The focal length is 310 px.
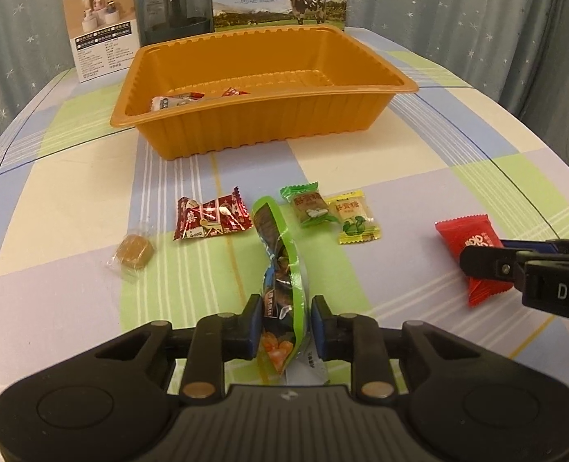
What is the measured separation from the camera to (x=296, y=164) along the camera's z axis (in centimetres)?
26.1

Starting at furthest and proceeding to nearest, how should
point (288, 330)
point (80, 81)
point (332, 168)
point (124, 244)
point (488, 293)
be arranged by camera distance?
point (80, 81)
point (332, 168)
point (124, 244)
point (488, 293)
point (288, 330)

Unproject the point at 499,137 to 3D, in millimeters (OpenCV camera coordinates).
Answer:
(284, -123, 315)

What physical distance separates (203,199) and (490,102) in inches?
18.69

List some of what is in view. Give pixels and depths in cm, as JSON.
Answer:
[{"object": "green pouch", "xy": [280, 256], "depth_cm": 14.5}, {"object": "table", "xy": [440, 162], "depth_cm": 27.1}, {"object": "orange tray", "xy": [255, 133], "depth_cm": 26.3}]

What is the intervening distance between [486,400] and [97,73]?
0.65 meters

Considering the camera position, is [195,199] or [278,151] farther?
[278,151]

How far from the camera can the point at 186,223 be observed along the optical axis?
7.94 inches

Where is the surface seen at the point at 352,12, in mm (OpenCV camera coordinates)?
(186, -601, 664)

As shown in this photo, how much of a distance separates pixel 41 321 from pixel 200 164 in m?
0.19

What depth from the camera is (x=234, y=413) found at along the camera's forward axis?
0.174 feet

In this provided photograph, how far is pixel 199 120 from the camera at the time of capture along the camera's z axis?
0.23 m

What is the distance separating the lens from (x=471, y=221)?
0.582ft

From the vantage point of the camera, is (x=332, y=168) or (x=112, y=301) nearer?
(x=112, y=301)

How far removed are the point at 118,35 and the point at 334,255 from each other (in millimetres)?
538

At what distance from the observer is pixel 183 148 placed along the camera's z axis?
253mm

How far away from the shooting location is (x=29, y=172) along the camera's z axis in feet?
0.85

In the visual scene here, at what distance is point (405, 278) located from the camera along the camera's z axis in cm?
18.7
